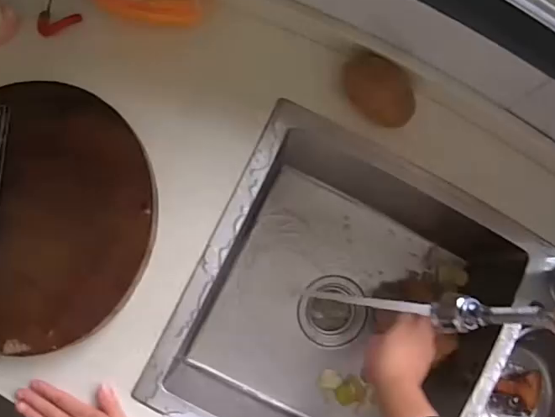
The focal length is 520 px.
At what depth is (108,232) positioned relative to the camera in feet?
1.82

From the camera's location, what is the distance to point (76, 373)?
0.57m

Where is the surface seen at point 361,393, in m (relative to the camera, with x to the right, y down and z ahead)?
(0.144, 0.295, 0.796)

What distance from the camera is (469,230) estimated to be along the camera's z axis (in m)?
0.81

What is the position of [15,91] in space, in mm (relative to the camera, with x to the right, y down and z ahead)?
(-328, -155, 589)

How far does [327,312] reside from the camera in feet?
2.69

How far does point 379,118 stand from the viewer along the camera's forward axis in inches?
24.48

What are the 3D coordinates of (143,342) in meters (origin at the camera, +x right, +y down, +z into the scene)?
(-0.159, 0.162, 0.597)

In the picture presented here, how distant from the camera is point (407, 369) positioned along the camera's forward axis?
23.68 inches

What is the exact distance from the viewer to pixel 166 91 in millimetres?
650

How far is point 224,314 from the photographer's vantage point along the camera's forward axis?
2.579 feet

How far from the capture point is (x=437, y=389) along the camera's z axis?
72.8 centimetres
